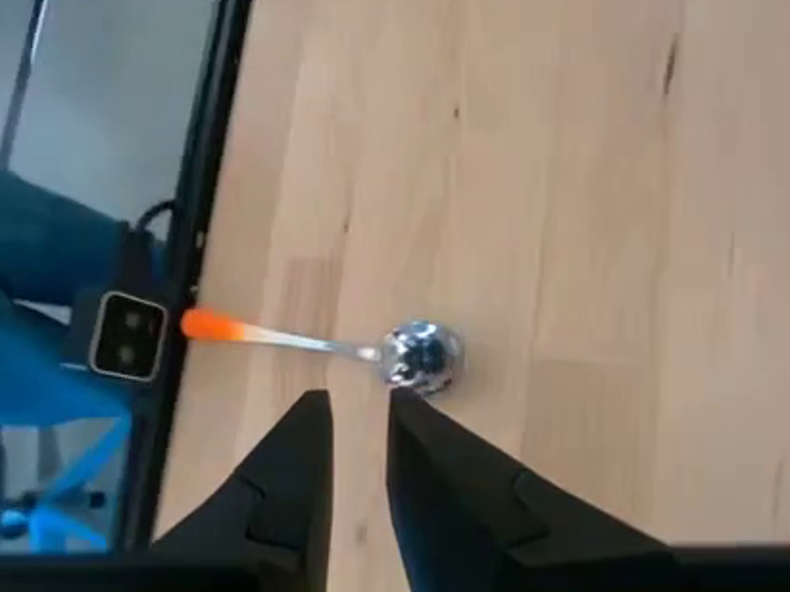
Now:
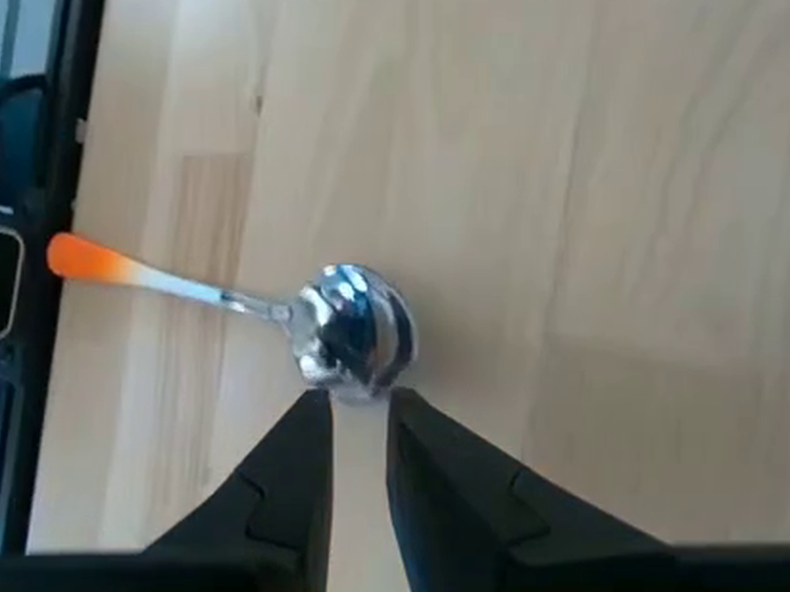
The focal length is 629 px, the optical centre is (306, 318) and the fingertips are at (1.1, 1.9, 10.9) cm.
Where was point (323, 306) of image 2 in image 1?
[401, 347]
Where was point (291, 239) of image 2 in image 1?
[374, 307]
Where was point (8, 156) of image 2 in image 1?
[155, 256]
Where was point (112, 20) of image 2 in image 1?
[229, 164]
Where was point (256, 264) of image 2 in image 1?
[349, 324]
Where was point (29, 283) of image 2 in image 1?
[167, 344]
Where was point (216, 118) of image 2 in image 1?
[316, 234]
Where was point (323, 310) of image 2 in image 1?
[401, 350]
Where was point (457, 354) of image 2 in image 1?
[481, 373]
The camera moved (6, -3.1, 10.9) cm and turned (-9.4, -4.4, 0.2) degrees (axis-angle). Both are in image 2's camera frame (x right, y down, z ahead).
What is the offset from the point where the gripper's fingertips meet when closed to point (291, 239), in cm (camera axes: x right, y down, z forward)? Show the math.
Match in image 1: (374, 307)
Lens distortion: small
Without the rotation = (374, 307) rotated by (9.4, 4.4, -0.2) degrees = (425, 201)
Parallax in x = 425 − 291 = 134 px
Pixels from centre = 425 − 306 = 119 px
Depth = (focal length × move right − pixels from centre × move ahead) / parallax = (629 × 6 − 119 × 10.9) / 134 = (3774 − 1297.1) / 134 = 2476.9 / 134 = 18.5 cm
Right of the camera = (x − centre x) × depth / focal length = (291 − 306) × 18.5 / 629 = -0.4 cm
Down from the camera = (y − centre y) × depth / focal length = (239 − 318) × 18.5 / 629 = -2.3 cm
Offset = (right, down, depth) − fingertips = (-0.4, -2.3, 18.5) − (1.1, 1.9, 10.9) = (-1.5, -4.2, 7.6) cm
Between the fingers? no
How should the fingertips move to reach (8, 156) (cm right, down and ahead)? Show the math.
Match in image 1: (155, 256)
Lens distortion: small
Without the rotation = (155, 256) rotated by (9.4, 4.4, -0.2) degrees = (201, 151)
Parallax in x = 201 − 8 = 193 px
Pixels from centre = 201 − 306 = -105 px
Depth = (focal length × move right − pixels from centre × move ahead) / parallax = (629 × 6 − (-105) × 10.9) / 193 = (3774 − (-1144.5)) / 193 = 4918.5 / 193 = 25.5 cm
Right of the camera ≈ -12.2 cm
Down from the camera ≈ -6.6 cm
Offset = (right, down, depth) − fingertips = (-12.2, -6.6, 25.5) − (1.1, 1.9, 10.9) = (-13.3, -8.5, 14.6) cm
Between the fingers? no
